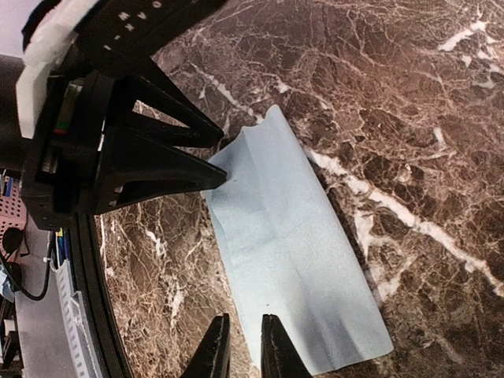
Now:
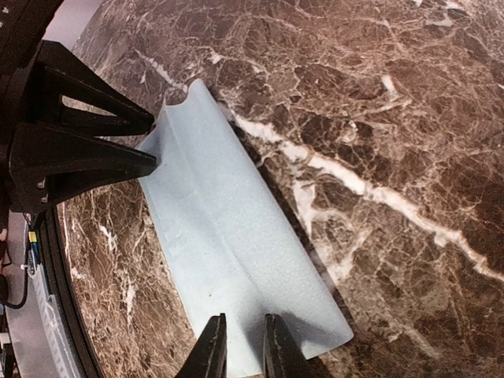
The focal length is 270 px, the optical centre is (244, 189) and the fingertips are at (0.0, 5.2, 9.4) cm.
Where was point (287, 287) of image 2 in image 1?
[339, 300]
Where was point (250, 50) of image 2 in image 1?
[318, 86]
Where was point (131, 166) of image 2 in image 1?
[204, 179]
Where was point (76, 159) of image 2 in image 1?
[159, 168]
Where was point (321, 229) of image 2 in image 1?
[376, 253]
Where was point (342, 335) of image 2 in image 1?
[383, 342]
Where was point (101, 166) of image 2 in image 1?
[178, 177]
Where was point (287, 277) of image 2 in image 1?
[341, 292]
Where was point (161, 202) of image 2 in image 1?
[226, 215]
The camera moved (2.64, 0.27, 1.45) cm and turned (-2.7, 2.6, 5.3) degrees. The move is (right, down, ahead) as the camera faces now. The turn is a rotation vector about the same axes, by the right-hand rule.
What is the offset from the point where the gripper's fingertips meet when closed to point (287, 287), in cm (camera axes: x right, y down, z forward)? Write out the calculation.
In image 1: (339, 300)
Lens distortion: too large to triangulate
Depth by eye ≈ 9.4 cm
Right of the camera ≈ 1.6 cm
Down from the camera ≈ 3.6 cm
Offset = (right, down, depth) - fingertips = (1.6, 3.6, 9.4) - (0.0, 5.2, 9.4) = (1.6, -1.6, 0.0) cm
Between the fingers? maybe
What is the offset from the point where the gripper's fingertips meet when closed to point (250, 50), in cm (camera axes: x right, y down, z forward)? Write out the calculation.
In image 1: (318, 86)
Lens distortion: too large to triangulate
Depth by eye ≈ 12.6 cm
Right of the camera ≈ 0.3 cm
Down from the camera ≈ -7.1 cm
Offset = (right, down, depth) - fingertips = (0.3, -7.1, 12.6) - (0.0, 5.2, 9.4) = (0.3, -12.3, 3.2) cm
Between the fingers? no
